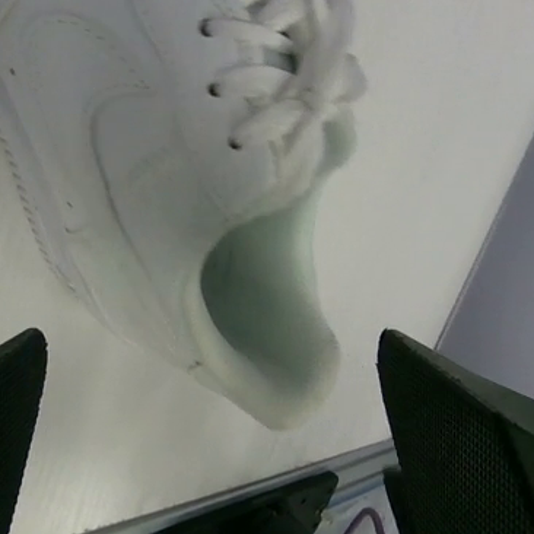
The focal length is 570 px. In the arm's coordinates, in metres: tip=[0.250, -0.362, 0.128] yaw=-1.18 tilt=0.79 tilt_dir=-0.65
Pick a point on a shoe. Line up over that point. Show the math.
Shoe: at (161, 70)
Spot straight below the gripper: (39, 229)
Offset right in the image: about 0.007 m
Offset up in the image: about 0.065 m
Image right, in the arm's axes = (cos(yaw), sin(yaw)) = (cos(-1.18), sin(-1.18)) = (0.381, -0.925)
Image up, in the arm's axes = (-sin(yaw), cos(yaw)) = (0.925, 0.381)
Move = offset right * image right + offset up * image up = 0.007 * (0.381, -0.925) + 0.065 * (0.925, 0.381) = (0.063, 0.018) m
New position = tip + move = (0.250, -0.362) + (0.063, 0.018) = (0.313, -0.344) m
Distance to move = sqrt(0.063^2 + 0.018^2) = 0.066 m
Already lined up (within 0.02 m)? 0.066 >= 0.02, so no
